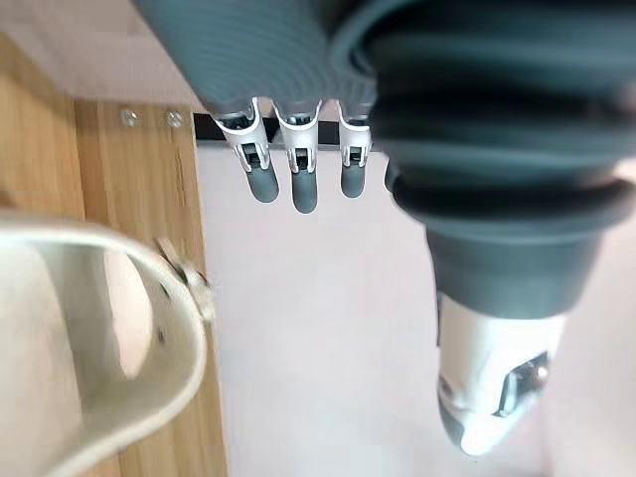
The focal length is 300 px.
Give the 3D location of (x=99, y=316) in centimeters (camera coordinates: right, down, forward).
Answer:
(-7.4, 2.3, 9.7)

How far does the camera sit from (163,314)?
0.347ft

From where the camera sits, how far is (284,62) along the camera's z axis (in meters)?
0.053

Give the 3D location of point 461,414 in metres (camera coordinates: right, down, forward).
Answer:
(0.035, 0.044, 0.077)

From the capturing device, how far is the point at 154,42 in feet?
0.497

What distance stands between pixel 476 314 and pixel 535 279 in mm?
15

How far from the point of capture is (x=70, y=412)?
84mm

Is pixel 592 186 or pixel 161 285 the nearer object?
pixel 592 186

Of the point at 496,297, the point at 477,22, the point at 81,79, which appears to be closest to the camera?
the point at 477,22

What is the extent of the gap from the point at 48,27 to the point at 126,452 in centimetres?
22.3

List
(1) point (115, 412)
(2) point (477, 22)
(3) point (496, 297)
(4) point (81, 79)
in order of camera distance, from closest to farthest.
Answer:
(2) point (477, 22) < (3) point (496, 297) < (1) point (115, 412) < (4) point (81, 79)

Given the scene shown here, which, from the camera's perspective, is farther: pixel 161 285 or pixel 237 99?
pixel 161 285

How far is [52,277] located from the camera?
0.121m

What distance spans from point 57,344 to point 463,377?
149 mm

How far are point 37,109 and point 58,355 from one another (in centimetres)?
12.3

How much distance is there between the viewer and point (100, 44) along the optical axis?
148 millimetres

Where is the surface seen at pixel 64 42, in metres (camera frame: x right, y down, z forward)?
(-0.127, -0.099, 0.143)

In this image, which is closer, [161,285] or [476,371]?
[476,371]

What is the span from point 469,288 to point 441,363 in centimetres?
3.0

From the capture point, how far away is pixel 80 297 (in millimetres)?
93

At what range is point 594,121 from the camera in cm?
3.9

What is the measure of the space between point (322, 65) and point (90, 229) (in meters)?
0.076

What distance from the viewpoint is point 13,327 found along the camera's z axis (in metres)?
0.101
